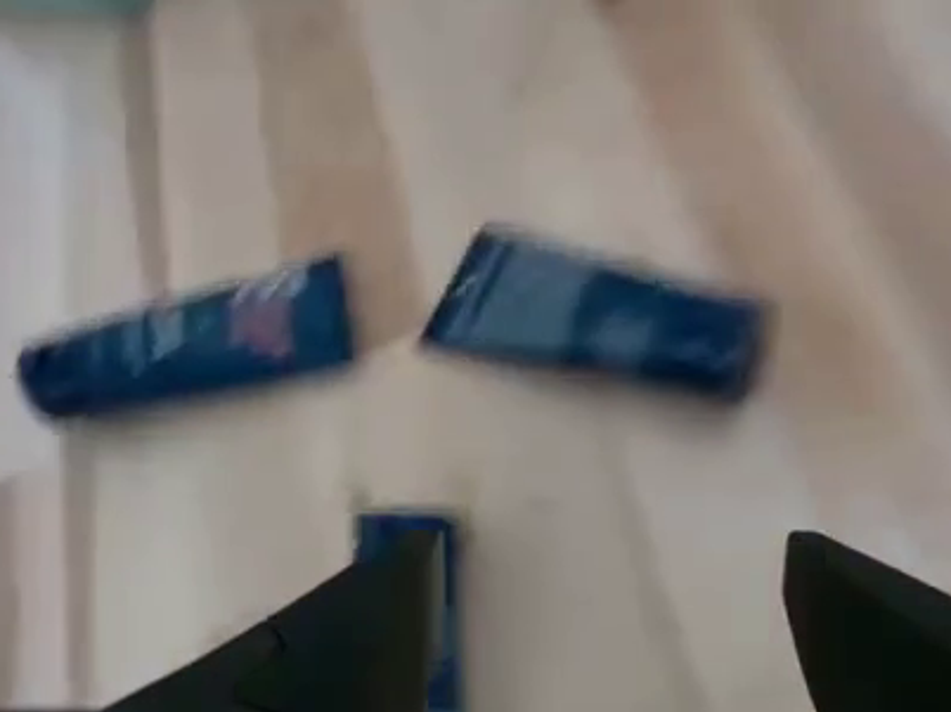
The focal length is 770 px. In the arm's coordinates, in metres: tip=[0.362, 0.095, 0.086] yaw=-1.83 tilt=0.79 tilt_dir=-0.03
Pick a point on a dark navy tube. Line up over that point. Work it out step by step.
Dark navy tube: at (254, 332)
Where the gripper would land: (670, 651)
Offset right in the image: about -0.124 m
Offset up in the image: about 0.098 m
Image right, in the arm's axes = (cos(yaw), sin(yaw)) = (cos(-1.83), sin(-1.83)) = (-0.256, -0.967)
Image up, in the arm's axes = (-sin(yaw), cos(yaw)) = (0.967, -0.256)
Move = offset right * image right + offset up * image up = -0.124 * (-0.256, -0.967) + 0.098 * (0.967, -0.256) = (0.127, 0.095) m
New position = tip + move = (0.362, 0.095) + (0.127, 0.095) = (0.489, 0.190) m
Length of the move = sqrt(0.127^2 + 0.095^2) = 0.159 m
Lined up before the move (within 0.02 m)? 0.159 >= 0.02, so no
